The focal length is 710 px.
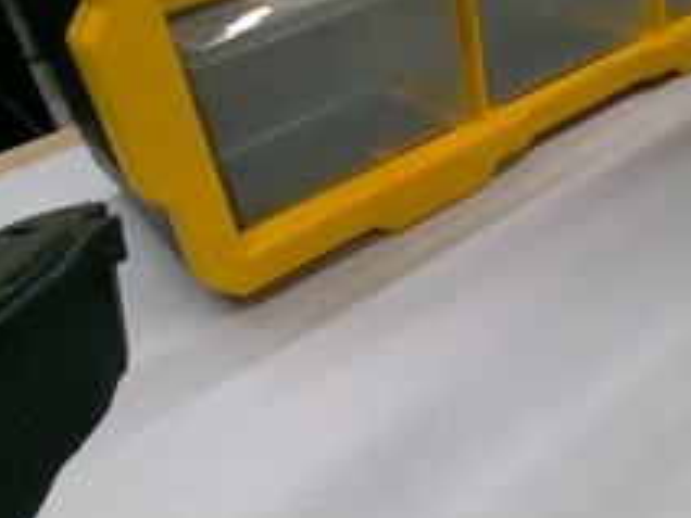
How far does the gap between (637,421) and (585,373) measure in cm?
2.3

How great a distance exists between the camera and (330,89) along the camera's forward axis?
0.260 metres

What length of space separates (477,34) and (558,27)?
54mm

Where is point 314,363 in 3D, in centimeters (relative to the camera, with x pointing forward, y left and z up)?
(23.9, 0.9, -3.4)

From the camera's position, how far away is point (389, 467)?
0.199m

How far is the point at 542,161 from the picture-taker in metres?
0.312

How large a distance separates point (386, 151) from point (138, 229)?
12.2 centimetres

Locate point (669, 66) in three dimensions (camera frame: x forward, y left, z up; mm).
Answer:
(342, -166, 98)

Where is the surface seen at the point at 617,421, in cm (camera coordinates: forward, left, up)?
(19.4, -7.7, -4.6)

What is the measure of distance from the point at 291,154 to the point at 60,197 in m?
0.165

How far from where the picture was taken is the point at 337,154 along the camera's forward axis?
10.76 inches

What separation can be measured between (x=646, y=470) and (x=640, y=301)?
0.068 metres

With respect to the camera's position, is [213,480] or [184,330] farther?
[184,330]

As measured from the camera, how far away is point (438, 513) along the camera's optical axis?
184 mm

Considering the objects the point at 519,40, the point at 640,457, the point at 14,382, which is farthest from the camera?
the point at 519,40

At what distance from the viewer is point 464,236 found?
0.915ft

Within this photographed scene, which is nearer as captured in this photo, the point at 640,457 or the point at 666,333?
the point at 640,457

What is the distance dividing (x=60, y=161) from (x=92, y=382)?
1.134ft

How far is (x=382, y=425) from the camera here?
212mm

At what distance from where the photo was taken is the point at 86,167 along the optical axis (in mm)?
396

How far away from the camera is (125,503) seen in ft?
0.686

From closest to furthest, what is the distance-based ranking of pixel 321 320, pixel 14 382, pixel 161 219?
pixel 14 382 → pixel 321 320 → pixel 161 219

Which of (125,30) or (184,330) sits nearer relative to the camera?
(125,30)
